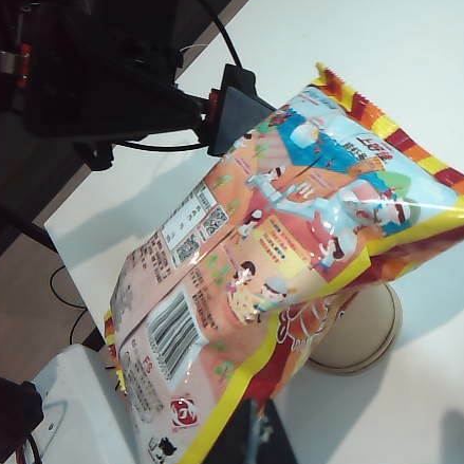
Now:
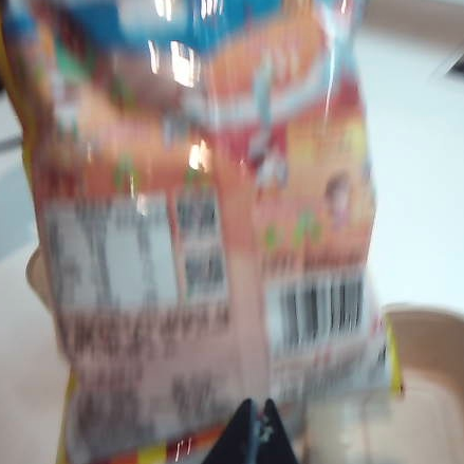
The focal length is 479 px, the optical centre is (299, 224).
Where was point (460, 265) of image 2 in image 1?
out of view
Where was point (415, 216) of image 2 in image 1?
out of view
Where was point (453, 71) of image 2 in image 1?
out of view
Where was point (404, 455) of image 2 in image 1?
out of view
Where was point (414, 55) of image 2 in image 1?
out of view
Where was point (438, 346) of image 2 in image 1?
out of view
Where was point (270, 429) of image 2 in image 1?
on the gripper
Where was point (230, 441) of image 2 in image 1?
on the gripper
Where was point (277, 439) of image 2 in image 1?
on the gripper
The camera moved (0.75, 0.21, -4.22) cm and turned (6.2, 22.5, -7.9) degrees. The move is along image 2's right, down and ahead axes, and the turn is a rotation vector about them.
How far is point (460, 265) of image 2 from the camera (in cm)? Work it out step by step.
Match in image 1: out of view, so can't triangulate
Depth ≈ 36.0 cm
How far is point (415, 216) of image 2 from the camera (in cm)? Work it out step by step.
Match in image 1: out of view, so can't triangulate
Depth ≈ 39.6 cm
